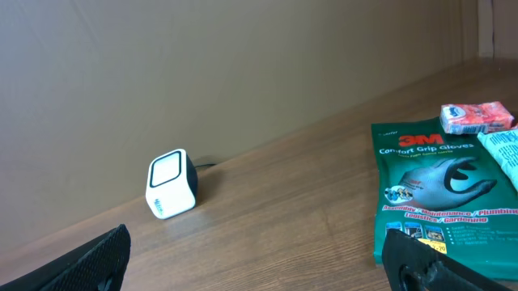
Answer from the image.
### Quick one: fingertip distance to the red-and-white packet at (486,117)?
Approximately 17 in

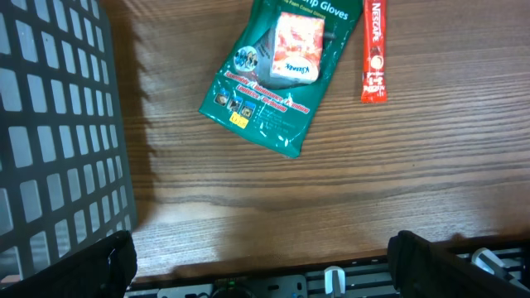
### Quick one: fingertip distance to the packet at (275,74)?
Approximately 10 in

